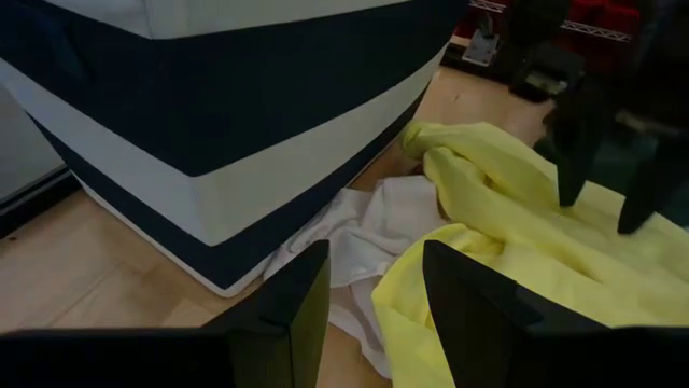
With the gripper as reference, the yellow garment at pixel [610, 275] sits to the right.
The estimated depth of the yellow garment at pixel [610, 275] from the camera is 9.7 inches.
The white garment at pixel [371, 224] is located 8.4 inches from the end effector's fingertips.
In the camera picture, the vertical way to aim at the yellow garment at pixel [610, 275] is down.
